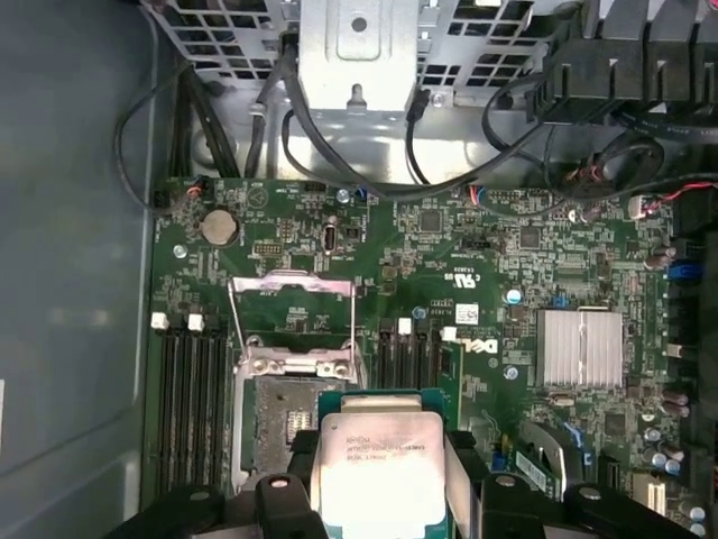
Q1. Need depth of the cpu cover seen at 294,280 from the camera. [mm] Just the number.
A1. 256

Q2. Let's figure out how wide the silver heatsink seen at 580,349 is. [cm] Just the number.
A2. 4.6

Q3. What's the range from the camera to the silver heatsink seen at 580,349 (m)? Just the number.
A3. 0.246

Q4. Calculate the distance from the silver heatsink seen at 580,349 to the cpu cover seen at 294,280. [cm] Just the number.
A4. 16.5

